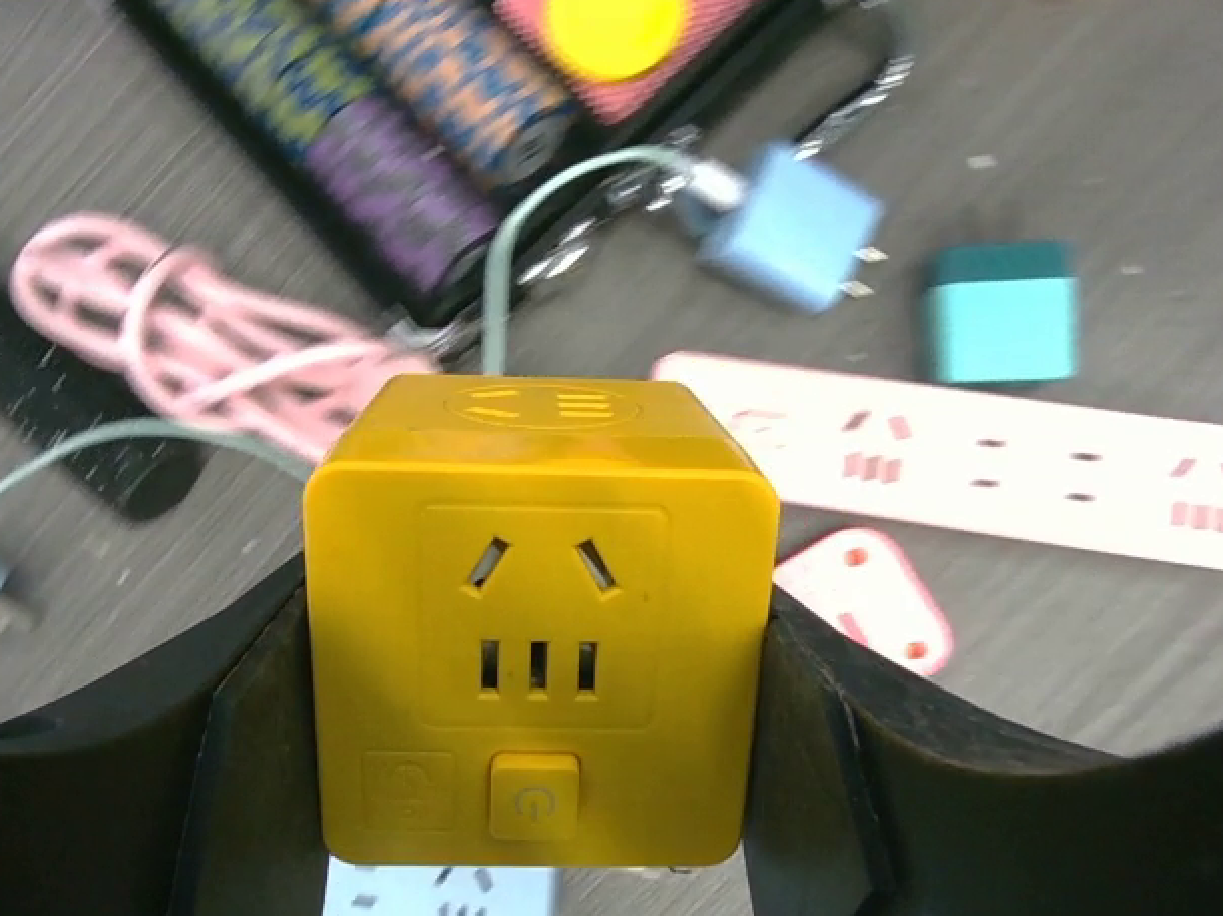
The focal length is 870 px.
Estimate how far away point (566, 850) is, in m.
0.117
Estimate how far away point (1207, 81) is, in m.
0.293
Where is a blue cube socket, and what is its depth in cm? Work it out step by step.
Position in the image: (1003, 285)
Edges: (999, 244), (1005, 380)
Apparent size = sqrt((1005 - 999)**2 + (380 - 244)**2) = 136 px
Physical size ~ 4.4 cm
Depth = focal length * physical size / apparent size = 870 * 4.4 / 136 = 28.1 cm
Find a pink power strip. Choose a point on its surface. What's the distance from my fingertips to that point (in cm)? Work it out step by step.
Where the fingertips would meet: pixel (544, 576), depth ~ 14.9 cm
Pink power strip: pixel (1179, 492), depth ~ 26.3 cm
Forward = object depth - fingertip depth = 26.3 - 14.9 = 11.4 cm
Right of the fingertips ~ 19.2 cm
Down from the fingertips ~ -1.1 cm
Total distance = sqrt(forward**2 + right**2 + down**2) = sqrt(11.4**2 + 19.2**2 + (-1.1)**2) = 22.4 cm
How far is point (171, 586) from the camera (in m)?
0.345
